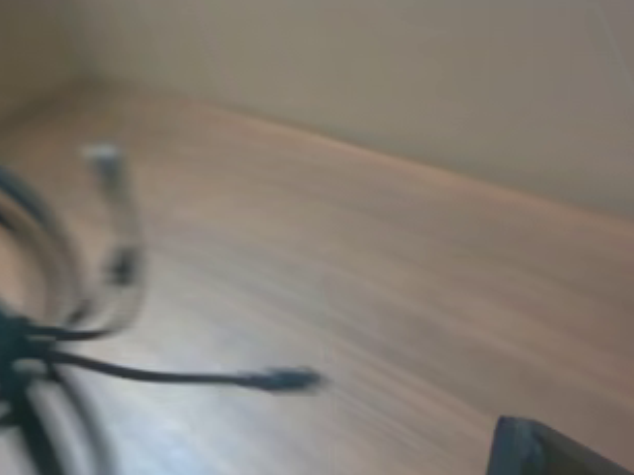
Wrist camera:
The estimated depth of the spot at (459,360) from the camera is 20 in.
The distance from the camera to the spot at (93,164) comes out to 32 in.
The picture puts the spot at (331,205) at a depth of 27 in.
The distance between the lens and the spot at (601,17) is 21 in.
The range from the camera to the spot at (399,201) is 26 in.
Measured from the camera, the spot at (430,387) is 20 in away.
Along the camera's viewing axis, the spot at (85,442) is 19 in out.
